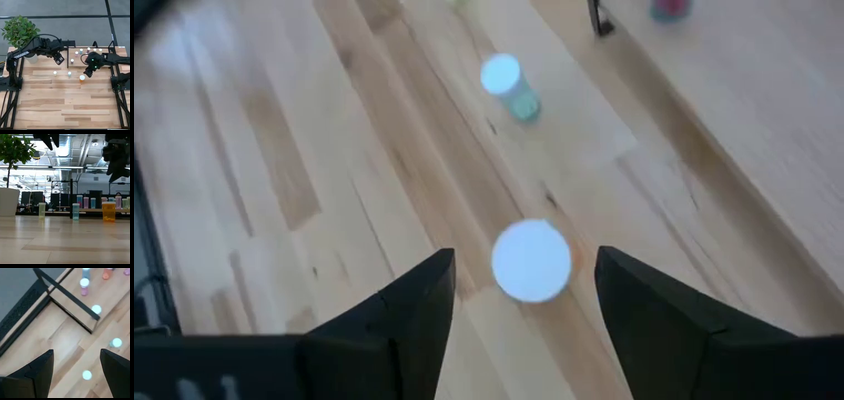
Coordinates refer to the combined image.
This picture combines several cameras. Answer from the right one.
Determine whether the gripper is lined up with the teal bottle at (507, 85) to a tolerance of 2 cm. Reply YES or NO. NO
how far do I still have to push forward to be even with the teal bottle at (507, 85) 14 cm more.
